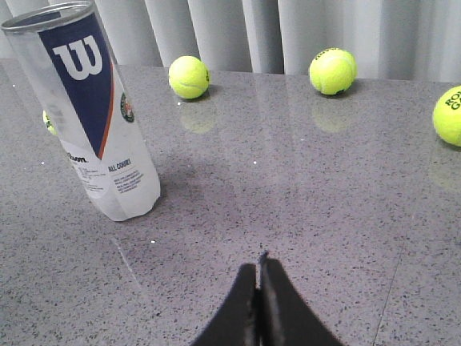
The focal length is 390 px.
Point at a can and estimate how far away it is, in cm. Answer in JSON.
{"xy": [92, 112], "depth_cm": 34.6}
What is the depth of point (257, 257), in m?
0.36
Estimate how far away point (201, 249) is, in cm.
37.8
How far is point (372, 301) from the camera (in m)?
0.31
